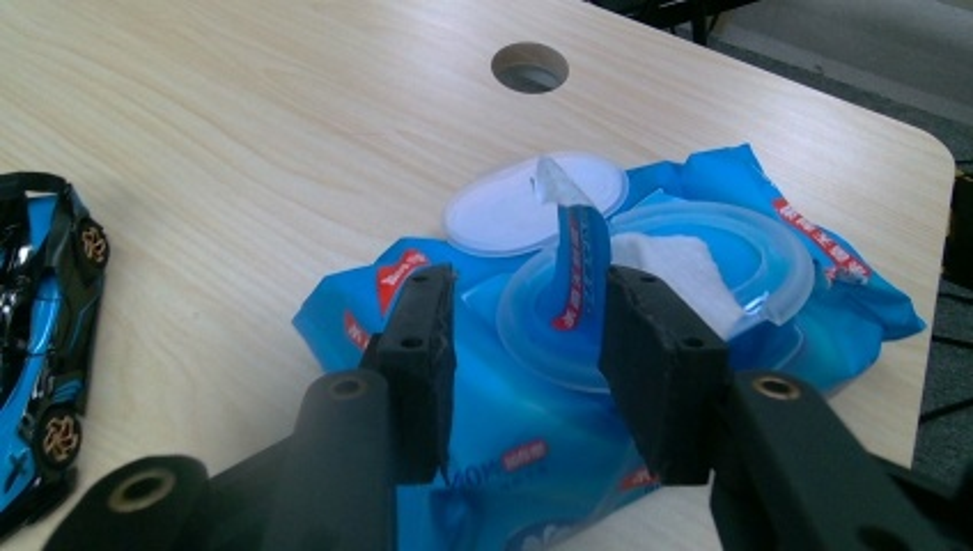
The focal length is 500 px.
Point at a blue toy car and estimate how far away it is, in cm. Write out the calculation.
Position in the image: (35, 334)
Opposite edges: (55, 175), (55, 506)
Size in the image = 506 - 175 = 331 px
Physical size ≈ 13.8 cm
Depth = focal length * physical size / size in the image = 500 * 13.8 / 331 = 20.8 cm
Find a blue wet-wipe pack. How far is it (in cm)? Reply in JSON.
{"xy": [808, 276], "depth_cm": 14.8}
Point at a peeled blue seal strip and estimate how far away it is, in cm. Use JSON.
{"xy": [574, 269], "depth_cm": 14.3}
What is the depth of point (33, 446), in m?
0.18
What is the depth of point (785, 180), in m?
0.28
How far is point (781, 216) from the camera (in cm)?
20.1
